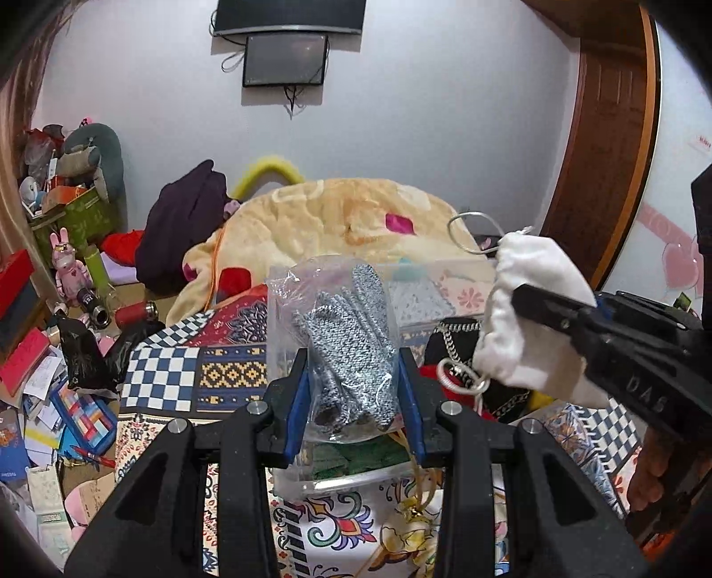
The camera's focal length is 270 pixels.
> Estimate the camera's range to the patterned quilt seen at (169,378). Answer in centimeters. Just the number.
19.7
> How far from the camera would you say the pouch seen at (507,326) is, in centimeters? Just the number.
13.7
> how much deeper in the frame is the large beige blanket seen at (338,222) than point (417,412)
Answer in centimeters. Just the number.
61.9
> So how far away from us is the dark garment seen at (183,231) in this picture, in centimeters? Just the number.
59.9
